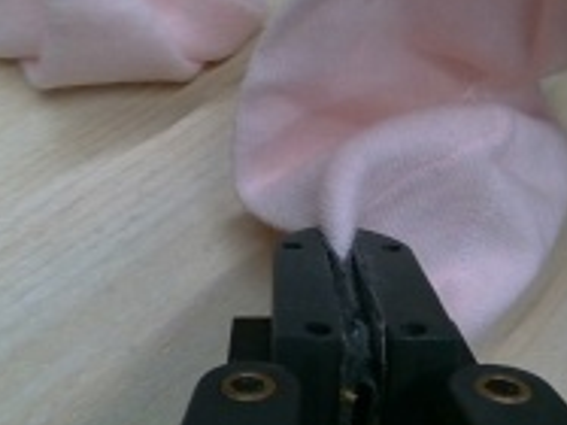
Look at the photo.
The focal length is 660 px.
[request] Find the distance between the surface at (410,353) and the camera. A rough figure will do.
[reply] 0.07 m
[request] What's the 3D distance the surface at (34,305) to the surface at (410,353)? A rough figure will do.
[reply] 0.06 m
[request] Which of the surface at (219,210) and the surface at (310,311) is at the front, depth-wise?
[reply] the surface at (310,311)
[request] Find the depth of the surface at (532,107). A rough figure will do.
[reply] 0.11 m
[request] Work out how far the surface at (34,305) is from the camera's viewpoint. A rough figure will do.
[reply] 0.11 m
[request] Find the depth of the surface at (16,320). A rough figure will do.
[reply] 0.10 m
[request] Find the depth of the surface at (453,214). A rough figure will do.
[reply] 0.10 m
